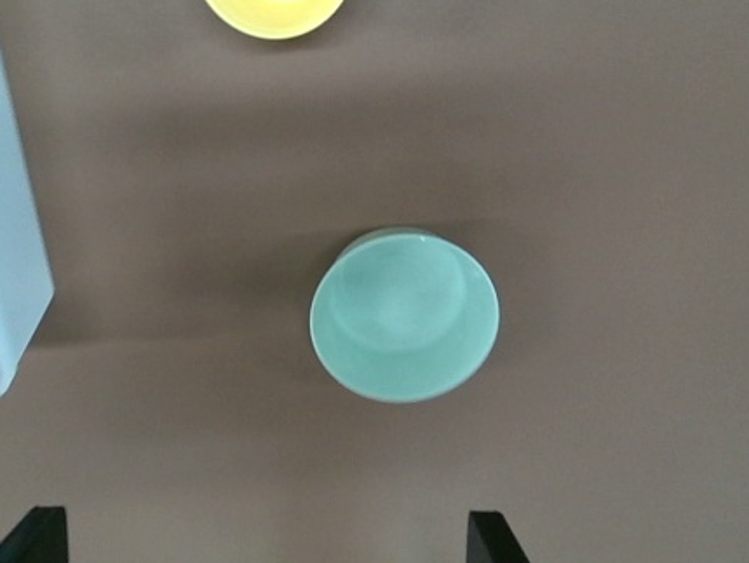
Query: sideways move needed to align with the bowl @ (x=403, y=319)? Tell me briefly.
Result: 7.3 cm to the right.
Query: distance camera the bowl @ (x=403, y=319)
Tell me briefly.
Result: Close to 47.9 cm.
